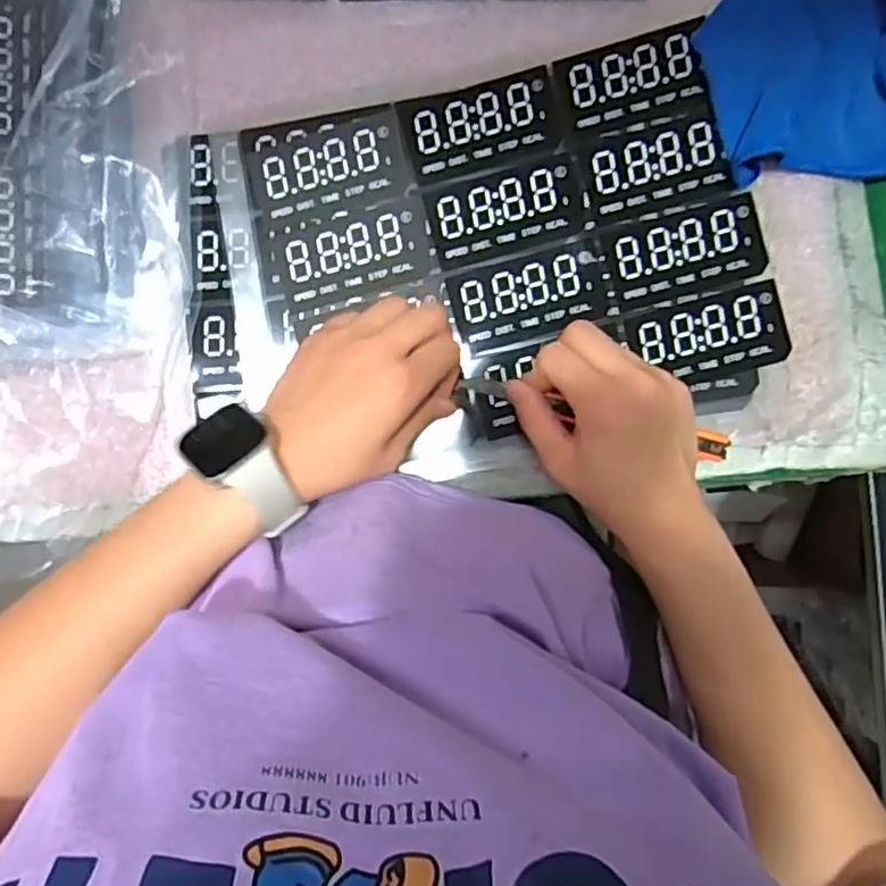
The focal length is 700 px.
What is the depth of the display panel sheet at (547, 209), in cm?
41.6
